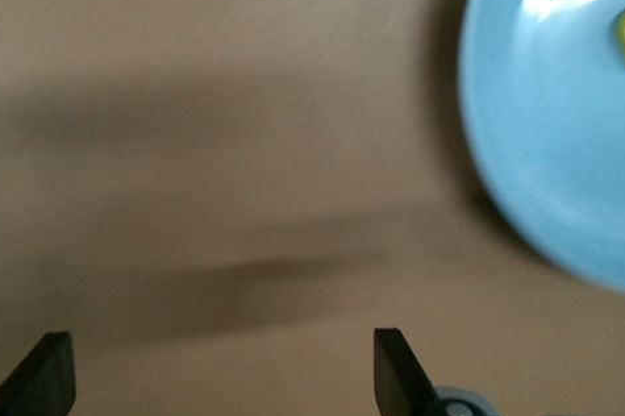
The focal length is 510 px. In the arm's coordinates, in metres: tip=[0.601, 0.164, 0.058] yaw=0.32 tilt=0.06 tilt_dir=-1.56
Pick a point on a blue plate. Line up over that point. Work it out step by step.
Blue plate: at (573, 125)
Going straight down, the gripper lands at: (234, 262)
Offset right in the picture ≈ 0.142 m
Offset up in the picture ≈ 0.059 m
Picture right, in the arm's axes = (cos(yaw), sin(yaw)) = (cos(0.32), sin(0.32)) = (0.949, 0.315)
Picture up, in the arm's axes = (-sin(yaw), cos(yaw)) = (-0.315, 0.949)
Move = offset right × picture right + offset up × picture up = 0.142 × (0.949, 0.315) + 0.059 × (-0.315, 0.949) = (0.116, 0.101) m
New position = tip + move = (0.601, 0.164) + (0.116, 0.101) = (0.717, 0.265) m
Distance to move = √(0.116² + 0.101²) = 0.154 m
Lined up before moving (within 0.02 m)? 0.154 ≥ 0.02, so no
